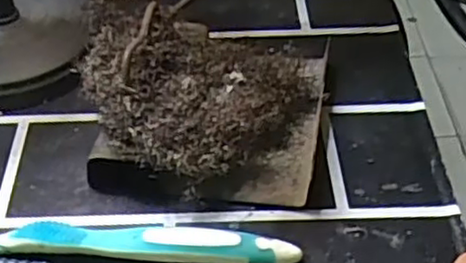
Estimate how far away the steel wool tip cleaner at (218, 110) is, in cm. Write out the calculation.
Endpoints: (82, 86), (325, 86)
True size ≈ 11.1 cm
Size in pixels = 325 - 82 = 243 px
Focal length ≈ 680 px
Distance = focal length · true size / size in pixels = 680 · 11.1 / 243 = 31.1 cm
